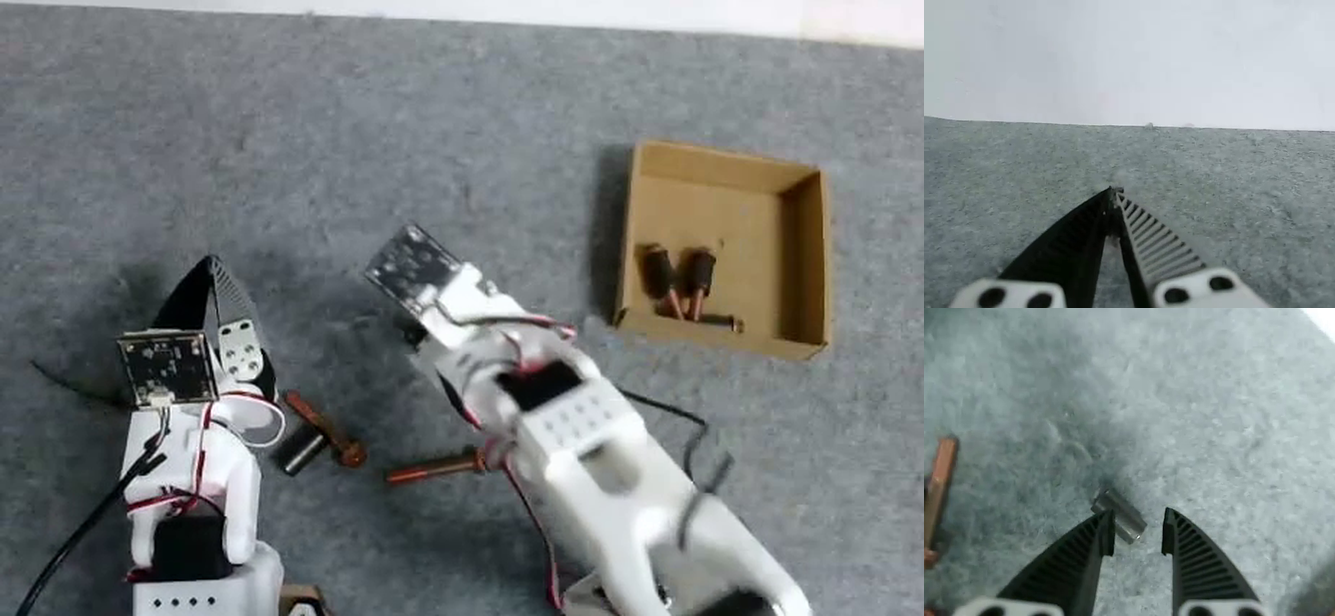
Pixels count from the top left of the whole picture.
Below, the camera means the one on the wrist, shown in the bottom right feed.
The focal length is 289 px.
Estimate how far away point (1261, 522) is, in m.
0.215
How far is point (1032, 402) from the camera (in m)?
0.198
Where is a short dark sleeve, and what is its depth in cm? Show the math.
Location: (1119, 514)
Endpoints: (1096, 492), (1140, 534)
Apparent span = √((1140 - 1096)² + (534 - 492)²) = 61 px
Physical span ≈ 4.0 cm
Depth = focal length · physical span / apparent span = 289 · 4.0 / 61 = 19.0 cm
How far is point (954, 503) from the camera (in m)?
0.165
